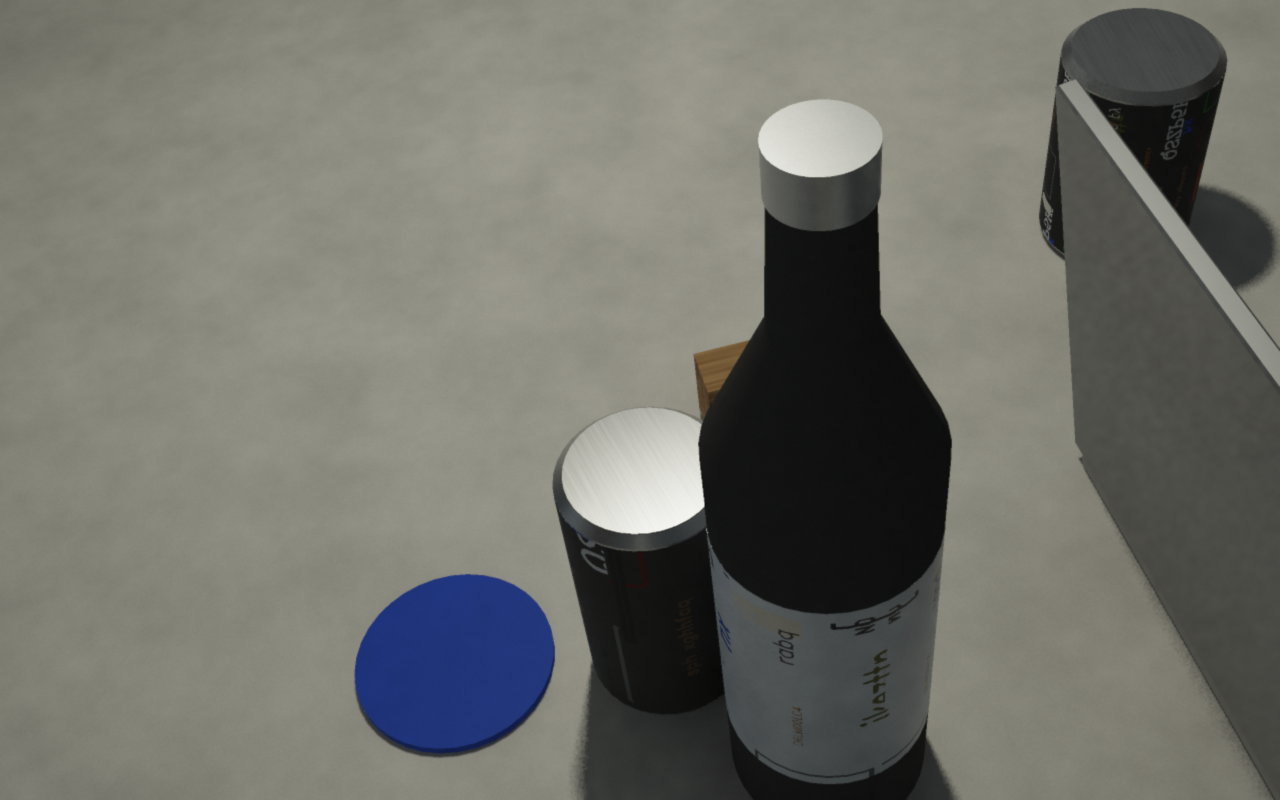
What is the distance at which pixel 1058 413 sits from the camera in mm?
676

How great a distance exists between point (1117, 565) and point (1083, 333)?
0.109 m

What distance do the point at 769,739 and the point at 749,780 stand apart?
4.9 cm

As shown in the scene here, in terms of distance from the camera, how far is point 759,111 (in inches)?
33.45

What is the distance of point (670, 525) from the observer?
0.503 metres

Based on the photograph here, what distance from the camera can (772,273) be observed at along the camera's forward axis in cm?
37.7

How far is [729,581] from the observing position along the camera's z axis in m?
0.456

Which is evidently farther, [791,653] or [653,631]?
[653,631]

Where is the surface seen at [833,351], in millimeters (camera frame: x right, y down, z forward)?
(51, -13, 386)

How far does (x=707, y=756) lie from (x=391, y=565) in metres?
0.173

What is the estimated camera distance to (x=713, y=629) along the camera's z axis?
0.553 metres

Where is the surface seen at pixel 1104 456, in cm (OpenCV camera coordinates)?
(19.5, 2.4, 61.1)

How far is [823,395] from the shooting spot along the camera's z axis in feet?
1.291

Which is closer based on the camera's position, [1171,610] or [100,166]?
[1171,610]

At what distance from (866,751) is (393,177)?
1.561 feet

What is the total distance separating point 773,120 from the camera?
0.359m

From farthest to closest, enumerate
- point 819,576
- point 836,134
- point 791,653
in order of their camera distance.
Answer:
1. point 791,653
2. point 819,576
3. point 836,134
